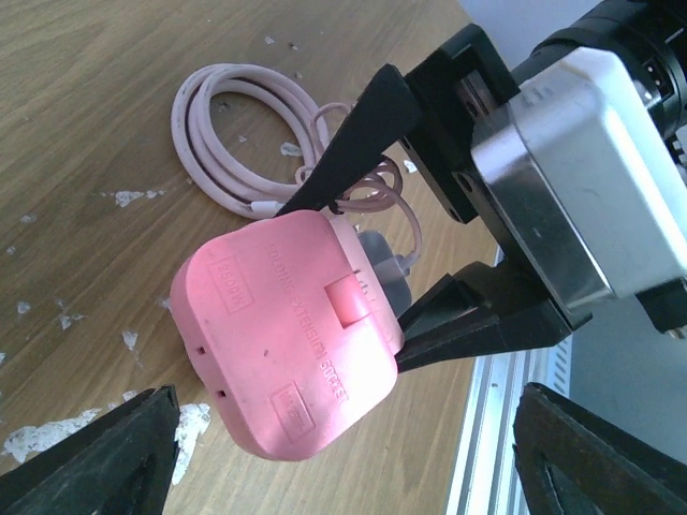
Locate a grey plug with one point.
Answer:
(379,258)

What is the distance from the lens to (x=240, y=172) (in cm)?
24.3

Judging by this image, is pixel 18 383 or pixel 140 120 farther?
pixel 140 120

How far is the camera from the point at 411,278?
12.48 inches

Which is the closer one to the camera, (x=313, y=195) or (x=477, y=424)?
(x=313, y=195)

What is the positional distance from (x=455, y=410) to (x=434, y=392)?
24 millimetres

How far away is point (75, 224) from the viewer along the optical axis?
19.1 centimetres

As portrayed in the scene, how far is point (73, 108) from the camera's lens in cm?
20.6

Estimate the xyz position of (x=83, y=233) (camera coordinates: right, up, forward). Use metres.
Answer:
(-0.119, 0.013, 0.191)

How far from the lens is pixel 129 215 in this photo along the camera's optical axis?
0.206 metres

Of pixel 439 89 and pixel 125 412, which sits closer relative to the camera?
pixel 125 412

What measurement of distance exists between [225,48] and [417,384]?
26.1cm

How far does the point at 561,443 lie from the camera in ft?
0.238

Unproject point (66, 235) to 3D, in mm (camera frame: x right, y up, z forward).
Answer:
(-123, 12, 187)

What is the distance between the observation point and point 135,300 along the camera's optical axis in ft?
0.642

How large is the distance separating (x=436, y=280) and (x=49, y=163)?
0.261m

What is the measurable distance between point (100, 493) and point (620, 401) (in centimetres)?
53.2

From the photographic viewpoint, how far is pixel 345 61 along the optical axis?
1.169 ft
